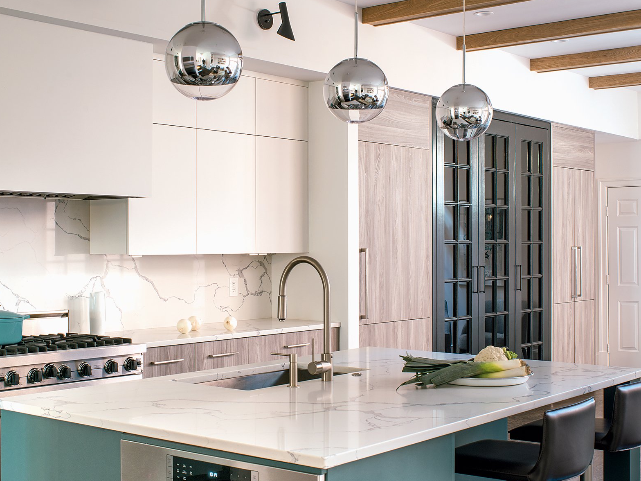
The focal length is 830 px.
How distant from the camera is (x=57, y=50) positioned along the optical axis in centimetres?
398

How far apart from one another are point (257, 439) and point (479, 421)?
2.39ft

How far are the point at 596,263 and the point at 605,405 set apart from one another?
6.27 meters

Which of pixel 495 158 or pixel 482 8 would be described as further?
pixel 495 158

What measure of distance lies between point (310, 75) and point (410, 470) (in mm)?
3562

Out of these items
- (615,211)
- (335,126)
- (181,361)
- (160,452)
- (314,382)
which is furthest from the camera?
(615,211)

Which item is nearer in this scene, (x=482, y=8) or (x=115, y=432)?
(x=115, y=432)

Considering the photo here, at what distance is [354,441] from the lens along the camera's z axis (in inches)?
78.8

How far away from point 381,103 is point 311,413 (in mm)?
1153

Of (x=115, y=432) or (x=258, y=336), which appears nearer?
(x=115, y=432)

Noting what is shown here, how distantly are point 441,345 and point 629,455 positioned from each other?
3097 mm

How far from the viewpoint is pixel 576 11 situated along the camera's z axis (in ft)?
19.4

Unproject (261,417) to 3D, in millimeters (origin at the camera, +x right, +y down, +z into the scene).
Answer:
(-165, 495, 2294)

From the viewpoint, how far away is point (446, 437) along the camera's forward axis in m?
2.41

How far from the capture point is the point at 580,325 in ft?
27.5

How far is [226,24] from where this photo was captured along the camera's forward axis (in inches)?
185

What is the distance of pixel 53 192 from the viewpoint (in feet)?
13.2

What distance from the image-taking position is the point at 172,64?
250 centimetres

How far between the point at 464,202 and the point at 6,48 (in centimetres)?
395

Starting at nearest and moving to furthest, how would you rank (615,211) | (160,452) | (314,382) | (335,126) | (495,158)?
(160,452) < (314,382) < (335,126) < (495,158) < (615,211)

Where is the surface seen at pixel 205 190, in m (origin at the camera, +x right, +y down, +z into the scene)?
(-0.68, -0.30, 4.89)

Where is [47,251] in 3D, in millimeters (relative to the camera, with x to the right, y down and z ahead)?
(-1508, 58, 4502)

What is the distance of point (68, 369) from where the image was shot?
153 inches
